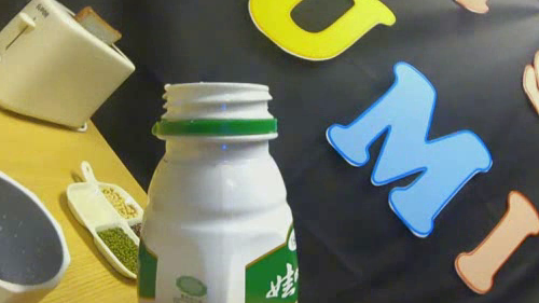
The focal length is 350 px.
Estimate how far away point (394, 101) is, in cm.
72.1
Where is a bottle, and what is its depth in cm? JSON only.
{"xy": [218, 247], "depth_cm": 9.3}
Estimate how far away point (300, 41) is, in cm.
77.7
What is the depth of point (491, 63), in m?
0.672
